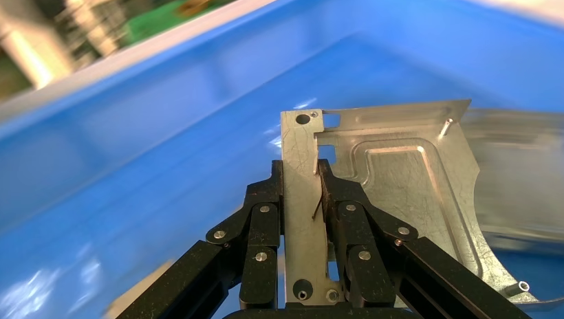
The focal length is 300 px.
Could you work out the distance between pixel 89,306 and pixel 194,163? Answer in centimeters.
13.1 cm
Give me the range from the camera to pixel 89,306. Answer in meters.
0.200 m
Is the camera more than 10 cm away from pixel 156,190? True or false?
true
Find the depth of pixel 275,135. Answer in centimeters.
28.4 cm
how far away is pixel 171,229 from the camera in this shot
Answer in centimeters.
23.2 cm
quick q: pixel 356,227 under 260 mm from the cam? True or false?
true
